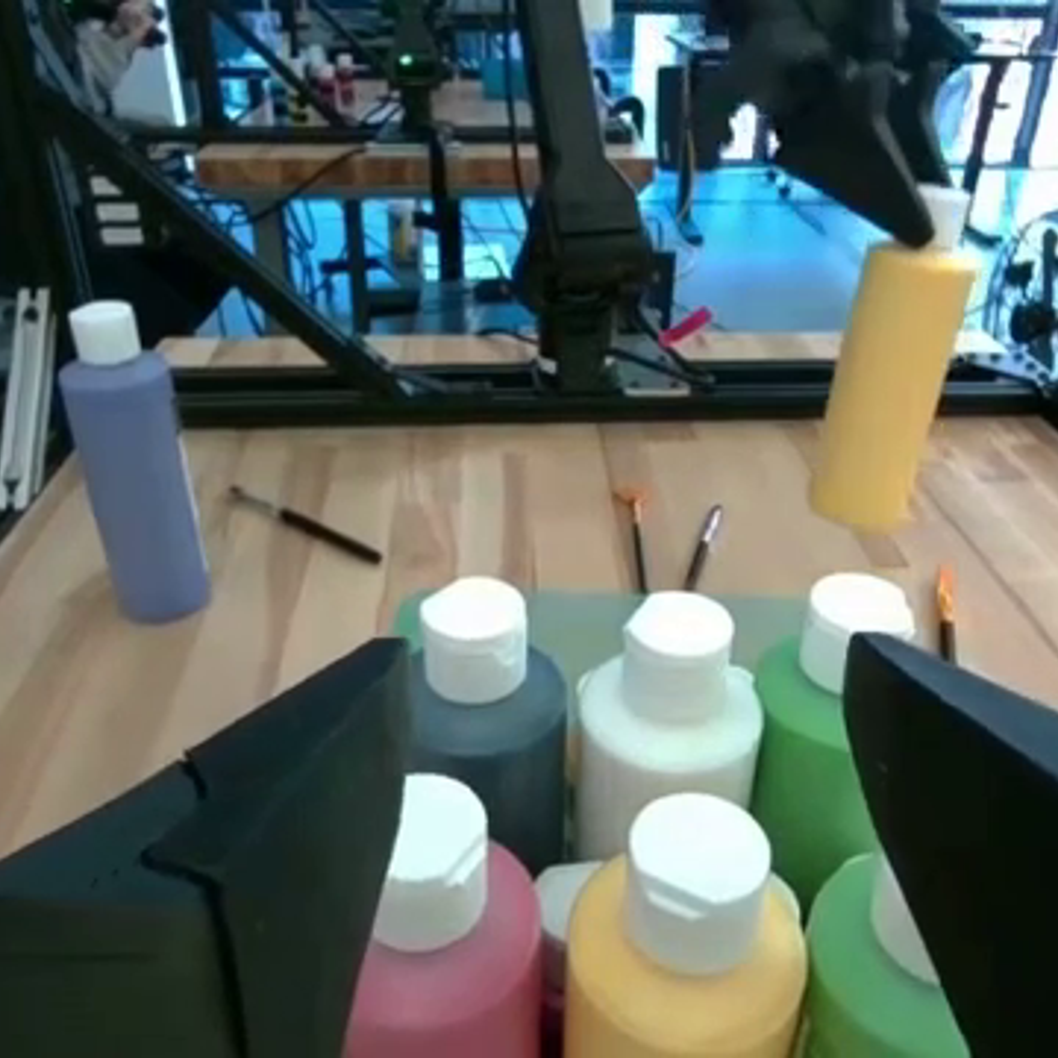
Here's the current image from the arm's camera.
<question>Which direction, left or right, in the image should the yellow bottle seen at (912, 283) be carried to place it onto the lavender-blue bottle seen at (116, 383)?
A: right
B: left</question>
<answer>B: left</answer>
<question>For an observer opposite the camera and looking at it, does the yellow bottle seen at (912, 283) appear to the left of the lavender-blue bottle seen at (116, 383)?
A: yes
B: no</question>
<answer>A: yes</answer>
